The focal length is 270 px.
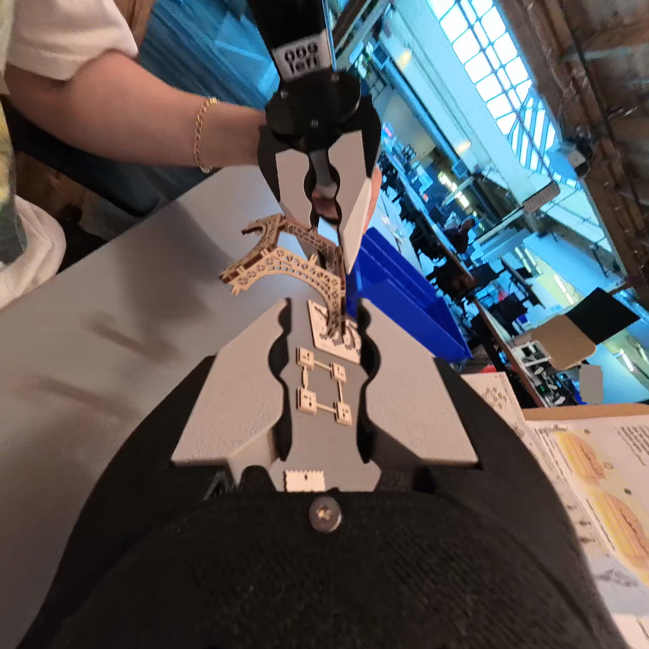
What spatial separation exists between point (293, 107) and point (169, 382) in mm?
232

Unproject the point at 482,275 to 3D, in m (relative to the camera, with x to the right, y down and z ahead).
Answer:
(2.232, -0.696, 3.854)

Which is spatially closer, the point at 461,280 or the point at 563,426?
the point at 563,426

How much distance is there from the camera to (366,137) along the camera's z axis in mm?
191

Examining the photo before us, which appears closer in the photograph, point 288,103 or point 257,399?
point 257,399

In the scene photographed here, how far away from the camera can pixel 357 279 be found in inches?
19.31

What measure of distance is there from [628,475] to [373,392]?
509mm

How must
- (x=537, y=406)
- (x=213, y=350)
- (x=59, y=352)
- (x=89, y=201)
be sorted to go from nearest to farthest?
(x=59, y=352) → (x=213, y=350) → (x=89, y=201) → (x=537, y=406)

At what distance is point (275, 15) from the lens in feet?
0.536

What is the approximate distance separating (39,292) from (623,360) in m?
7.297

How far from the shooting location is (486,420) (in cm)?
7.2

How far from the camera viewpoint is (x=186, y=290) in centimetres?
27.6

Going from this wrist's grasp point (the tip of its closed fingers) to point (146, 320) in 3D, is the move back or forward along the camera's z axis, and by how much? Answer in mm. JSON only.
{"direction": "forward", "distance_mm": 78}

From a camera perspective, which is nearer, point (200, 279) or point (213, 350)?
point (213, 350)

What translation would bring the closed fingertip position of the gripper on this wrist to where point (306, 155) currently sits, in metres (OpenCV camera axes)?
(-0.013, -0.108, 0.045)

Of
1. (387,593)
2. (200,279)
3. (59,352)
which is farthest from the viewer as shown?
(200,279)

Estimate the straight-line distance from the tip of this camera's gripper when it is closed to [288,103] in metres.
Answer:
0.166

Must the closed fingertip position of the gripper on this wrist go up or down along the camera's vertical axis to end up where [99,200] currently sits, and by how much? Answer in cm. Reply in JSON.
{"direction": "up", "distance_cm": 42.8}

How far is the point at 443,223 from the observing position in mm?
4450

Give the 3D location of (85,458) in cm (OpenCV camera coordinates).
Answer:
(-14.0, 7.9, 16.0)

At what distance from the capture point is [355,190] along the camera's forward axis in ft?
0.599

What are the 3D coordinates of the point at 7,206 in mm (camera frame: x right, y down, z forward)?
(-224, -84, 193)

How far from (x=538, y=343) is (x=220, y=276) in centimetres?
221.7

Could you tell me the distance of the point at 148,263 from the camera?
0.862 feet

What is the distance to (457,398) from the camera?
7.8 centimetres

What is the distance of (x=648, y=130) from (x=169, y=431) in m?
5.869

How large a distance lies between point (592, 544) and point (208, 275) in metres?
0.528
